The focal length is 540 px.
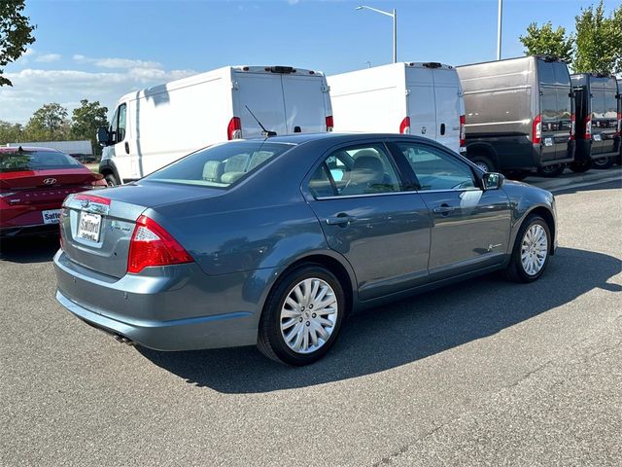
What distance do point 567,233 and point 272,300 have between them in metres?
5.86

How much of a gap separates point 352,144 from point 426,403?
6.49ft

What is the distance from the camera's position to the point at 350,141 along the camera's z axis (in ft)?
13.6

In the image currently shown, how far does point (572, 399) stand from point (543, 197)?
281 cm

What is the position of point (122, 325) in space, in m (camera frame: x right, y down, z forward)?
(-1.12, 0.55, 3.20)

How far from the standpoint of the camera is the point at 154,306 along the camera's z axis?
3.08 metres

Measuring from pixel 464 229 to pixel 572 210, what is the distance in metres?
6.24

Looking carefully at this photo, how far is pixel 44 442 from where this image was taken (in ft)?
9.20

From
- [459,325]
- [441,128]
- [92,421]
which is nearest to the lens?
[92,421]

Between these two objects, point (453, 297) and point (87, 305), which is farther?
point (453, 297)

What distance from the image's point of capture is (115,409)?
313 centimetres

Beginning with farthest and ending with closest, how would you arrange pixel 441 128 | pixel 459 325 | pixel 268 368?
pixel 441 128 → pixel 459 325 → pixel 268 368

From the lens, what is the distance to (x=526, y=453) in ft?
8.62

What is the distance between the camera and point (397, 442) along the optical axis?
8.98 ft

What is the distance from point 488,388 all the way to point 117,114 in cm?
989

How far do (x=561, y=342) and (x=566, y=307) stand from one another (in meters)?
0.85

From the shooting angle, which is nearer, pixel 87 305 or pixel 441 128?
pixel 87 305

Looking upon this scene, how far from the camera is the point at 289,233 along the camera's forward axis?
11.4ft

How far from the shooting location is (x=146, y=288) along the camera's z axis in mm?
3084

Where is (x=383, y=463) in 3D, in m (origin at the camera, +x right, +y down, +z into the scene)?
(0.35, 1.10, 2.57)

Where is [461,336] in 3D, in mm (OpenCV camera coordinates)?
(1139, 778, 4090)

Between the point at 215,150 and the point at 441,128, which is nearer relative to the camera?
the point at 215,150

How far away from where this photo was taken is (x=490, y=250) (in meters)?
4.92
